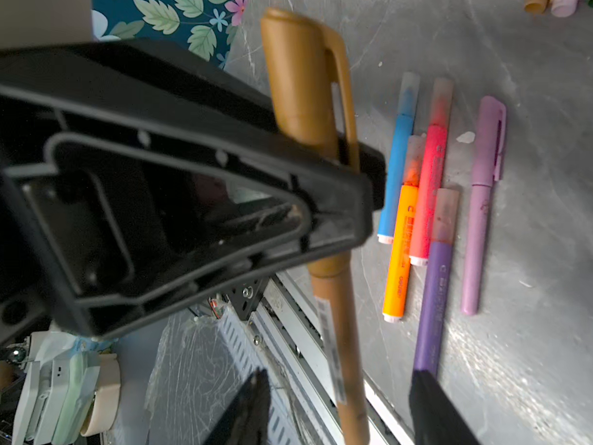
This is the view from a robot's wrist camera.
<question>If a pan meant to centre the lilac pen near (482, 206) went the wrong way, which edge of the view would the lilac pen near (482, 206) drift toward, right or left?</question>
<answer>right</answer>
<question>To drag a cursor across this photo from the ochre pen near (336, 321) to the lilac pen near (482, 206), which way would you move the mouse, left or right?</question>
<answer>right</answer>
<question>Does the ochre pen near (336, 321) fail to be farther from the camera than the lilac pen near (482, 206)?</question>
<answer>yes</answer>
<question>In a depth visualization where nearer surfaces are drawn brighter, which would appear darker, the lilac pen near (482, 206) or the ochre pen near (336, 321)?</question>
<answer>the lilac pen</answer>
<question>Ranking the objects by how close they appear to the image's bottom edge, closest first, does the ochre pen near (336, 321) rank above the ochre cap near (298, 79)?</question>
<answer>yes</answer>
